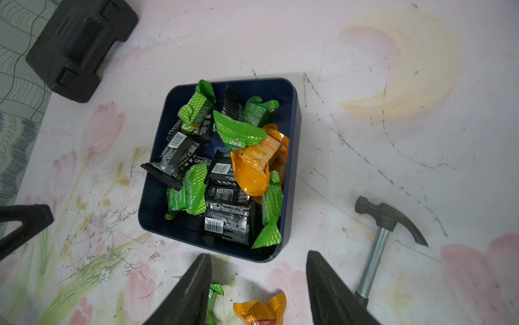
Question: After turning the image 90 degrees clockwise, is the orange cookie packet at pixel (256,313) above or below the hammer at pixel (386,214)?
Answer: above

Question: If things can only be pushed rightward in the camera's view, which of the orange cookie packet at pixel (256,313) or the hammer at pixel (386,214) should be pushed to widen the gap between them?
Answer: the hammer

